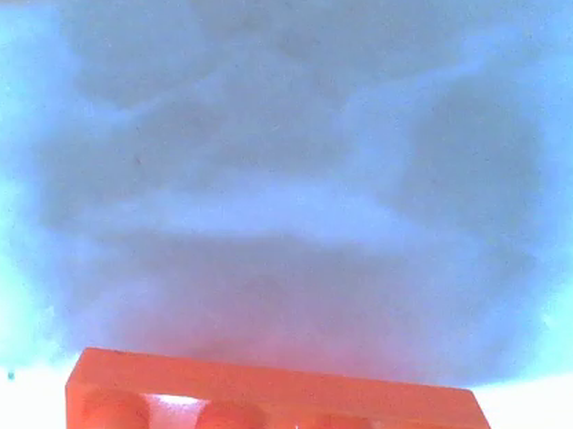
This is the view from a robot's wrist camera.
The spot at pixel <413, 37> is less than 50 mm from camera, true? Nope
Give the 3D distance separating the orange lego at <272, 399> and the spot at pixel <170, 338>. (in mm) 29 mm
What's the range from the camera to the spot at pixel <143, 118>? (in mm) 85 mm
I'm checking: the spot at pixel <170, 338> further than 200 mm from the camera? Nope
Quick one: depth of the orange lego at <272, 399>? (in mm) 78 mm
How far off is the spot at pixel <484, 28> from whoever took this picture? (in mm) 83 mm
